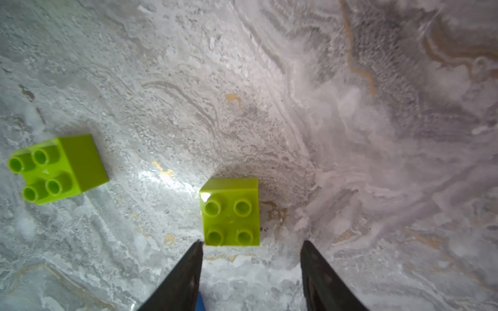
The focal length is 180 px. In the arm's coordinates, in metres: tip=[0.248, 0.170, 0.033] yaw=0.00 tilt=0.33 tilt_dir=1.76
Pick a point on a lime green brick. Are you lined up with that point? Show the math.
Lime green brick: pixel (230, 212)
Going straight down, the gripper lands at: (250, 249)
Error right in the picture ≈ -0.011 m
Error up in the picture ≈ 0.020 m
Picture right, in the arm's axes = (cos(yaw), sin(yaw)) = (cos(0.00), sin(0.00)) = (1.000, 0.000)
Picture up, in the arm's axes = (-sin(yaw), cos(yaw)) = (0.000, 1.000)
Move = error right · picture right + error up · picture up = -0.011 · (1.000, 0.000) + 0.020 · (0.000, 1.000) = (-0.011, 0.020) m
Goal = tip + move = (0.248, 0.170) + (-0.011, 0.020) = (0.237, 0.190) m
Length of the move = √((-0.011)² + 0.020²) = 0.023 m
Lined up (within 0.02 m)? 0.023 ≥ 0.02, so no
